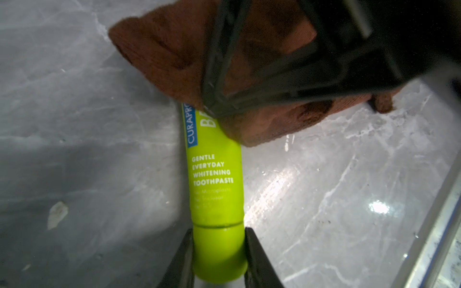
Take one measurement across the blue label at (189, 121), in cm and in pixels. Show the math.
True size ≈ 2.3 cm
Edge pixels: (188, 105), (192, 146)
Size in the image = √((192 - 188)² + (146 - 105)²) = 41 px
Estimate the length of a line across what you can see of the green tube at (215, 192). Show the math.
True size ≈ 3.0 cm
Edge pixels: (189, 194), (243, 190)
Size in the image = √((243 - 189)² + (194 - 190)²) = 54 px
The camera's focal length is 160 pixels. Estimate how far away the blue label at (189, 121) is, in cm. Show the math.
Depth = focal length · true size / size in the image = 160 · 2.3 / 41 = 9.0 cm
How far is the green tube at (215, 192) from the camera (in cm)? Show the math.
Depth = focal length · true size / size in the image = 160 · 3.0 / 54 = 8.9 cm
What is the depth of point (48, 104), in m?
0.10
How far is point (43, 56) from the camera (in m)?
0.10
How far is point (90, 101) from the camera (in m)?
0.10
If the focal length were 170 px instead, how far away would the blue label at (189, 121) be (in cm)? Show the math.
Depth = focal length · true size / size in the image = 170 · 2.3 / 41 = 9.5 cm
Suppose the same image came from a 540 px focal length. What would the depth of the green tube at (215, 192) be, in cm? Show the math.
Depth = focal length · true size / size in the image = 540 · 3.0 / 54 = 30.0 cm
